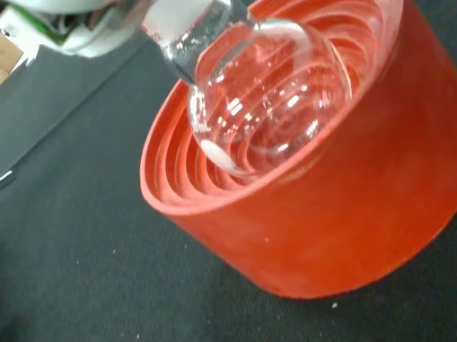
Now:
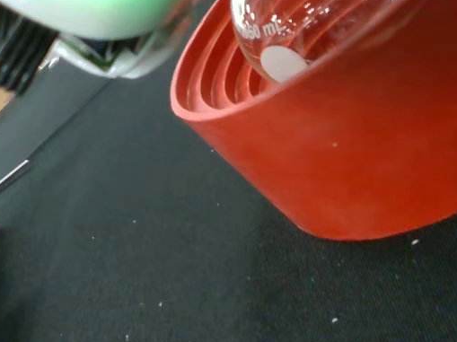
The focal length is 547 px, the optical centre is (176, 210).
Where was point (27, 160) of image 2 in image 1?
[11, 170]
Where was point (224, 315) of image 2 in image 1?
out of view
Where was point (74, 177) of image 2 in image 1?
[57, 195]
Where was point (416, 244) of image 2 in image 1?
[335, 307]
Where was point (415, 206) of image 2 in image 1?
[333, 279]
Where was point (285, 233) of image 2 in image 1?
[239, 282]
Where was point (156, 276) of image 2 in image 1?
[134, 308]
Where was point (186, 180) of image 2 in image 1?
[158, 217]
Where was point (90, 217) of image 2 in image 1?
[74, 241]
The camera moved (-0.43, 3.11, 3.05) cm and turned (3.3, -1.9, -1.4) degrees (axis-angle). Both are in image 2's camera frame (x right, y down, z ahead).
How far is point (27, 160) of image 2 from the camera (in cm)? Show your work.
In image 1: (11, 170)
Lens distortion: small
Corrected for the turn = (11, 170) rotated by (-3.3, 1.9, 1.4) degrees = (32, 198)
Disparity in y = 198 - 160 = 38 px
Pixels from centre = 198 - 210 = -12 px
Depth = (focal length * move down - pixels from centre * move ahead) / disparity = (547 * 3.11 - (-12) * 3.05) / 38 = (1701.17 - (-36.6)) / 38 = 1737.77 / 38 = 45.7 cm
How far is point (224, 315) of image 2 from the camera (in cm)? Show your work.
In image 1: out of view, so can't triangulate
Depth by eye: about 16.1 cm
